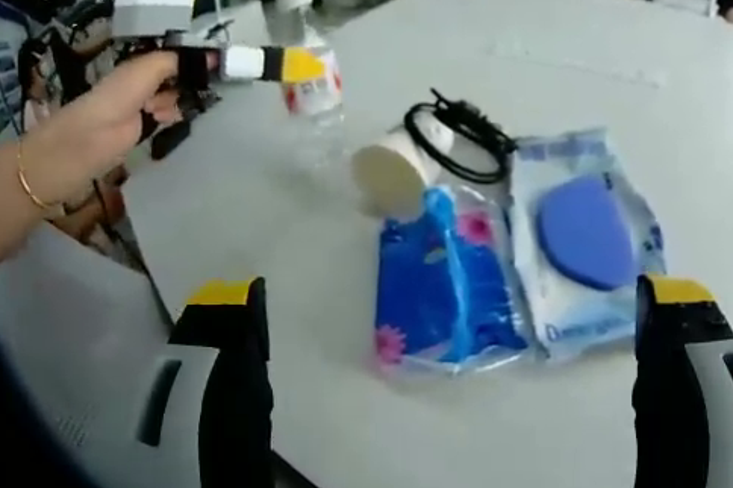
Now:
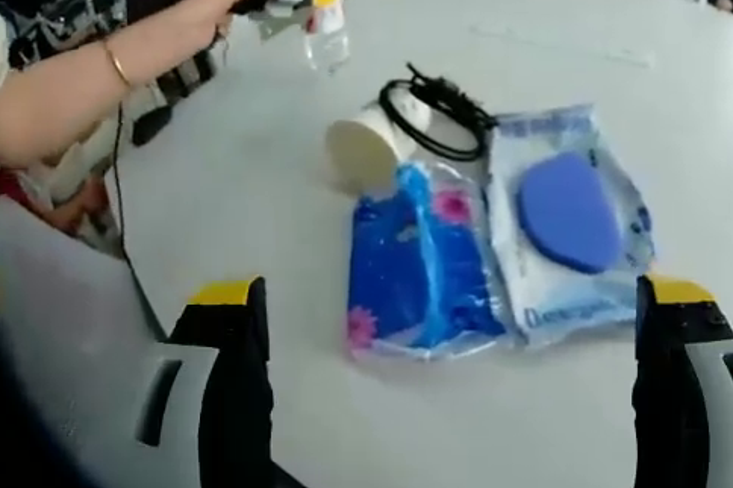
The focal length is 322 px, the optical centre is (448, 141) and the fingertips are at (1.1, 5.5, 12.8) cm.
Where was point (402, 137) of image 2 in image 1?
[427, 161]
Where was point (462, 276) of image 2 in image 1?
[486, 295]
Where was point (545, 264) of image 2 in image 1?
[564, 282]
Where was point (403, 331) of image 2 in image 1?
[431, 347]
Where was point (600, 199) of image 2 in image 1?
[615, 220]
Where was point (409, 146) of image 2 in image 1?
[434, 169]
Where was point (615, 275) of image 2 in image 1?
[629, 292]
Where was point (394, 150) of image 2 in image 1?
[421, 174]
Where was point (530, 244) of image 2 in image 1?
[550, 264]
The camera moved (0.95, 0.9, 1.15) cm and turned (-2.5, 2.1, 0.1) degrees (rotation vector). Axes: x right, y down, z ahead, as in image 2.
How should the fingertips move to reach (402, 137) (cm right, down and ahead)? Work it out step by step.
In image 1: (427, 161)
Lens distortion: too large to triangulate
Depth by eye ≈ 24.5 cm
Right of the camera = (x − centre x) × depth / focal length = (402 − 448) × 24.5 / 322 = -3.5 cm
Down from the camera = (y − centre y) × depth / focal length = (137 − 141) × 24.5 / 322 = -0.3 cm
Offset = (right, down, depth) − fingertips = (-3.5, -0.3, 24.5) − (1.1, 5.5, 12.8) = (-4.6, -5.8, 11.7) cm
Would the fingertips close on that exact spot? no
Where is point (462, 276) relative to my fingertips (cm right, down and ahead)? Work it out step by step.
In image 1: (486, 295)
Lens distortion: too large to triangulate
Depth by eye ≈ 19.6 cm
Right of the camera ≈ 0.9 cm
Down from the camera ≈ 8.8 cm
Offset = (right, down, depth) − fingertips = (0.9, 8.8, 19.6) − (1.1, 5.5, 12.8) = (-0.2, 3.3, 6.8) cm
Would the fingertips close on that exact spot? no
